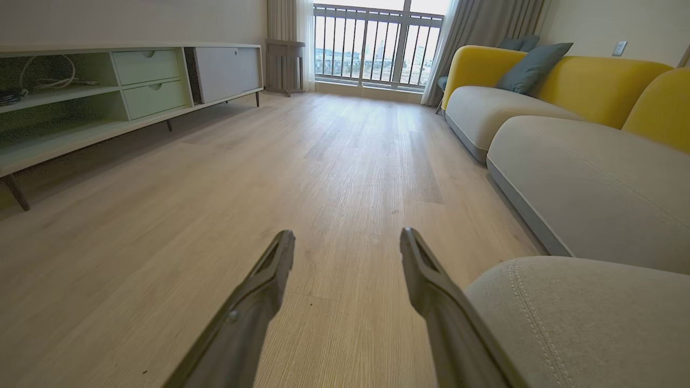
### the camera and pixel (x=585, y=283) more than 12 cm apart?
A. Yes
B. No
A. Yes

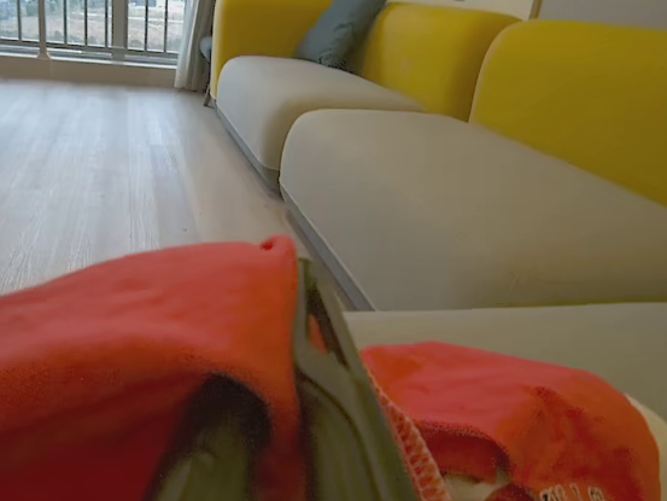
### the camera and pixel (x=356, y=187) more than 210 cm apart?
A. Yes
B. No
B. No

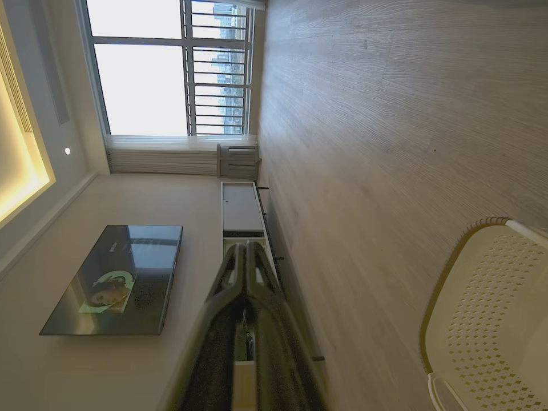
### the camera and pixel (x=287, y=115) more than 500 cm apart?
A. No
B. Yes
A. No

